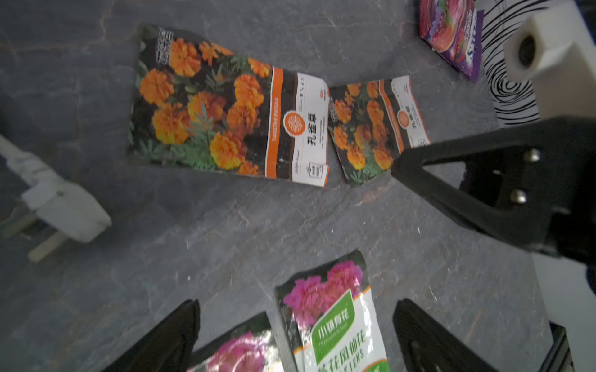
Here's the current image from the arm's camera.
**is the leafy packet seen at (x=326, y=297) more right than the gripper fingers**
yes

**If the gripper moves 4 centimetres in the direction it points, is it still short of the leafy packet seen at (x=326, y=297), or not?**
yes

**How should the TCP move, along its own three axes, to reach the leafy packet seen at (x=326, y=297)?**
right by 2.9 centimetres, down by 9.4 centimetres, forward by 7.5 centimetres

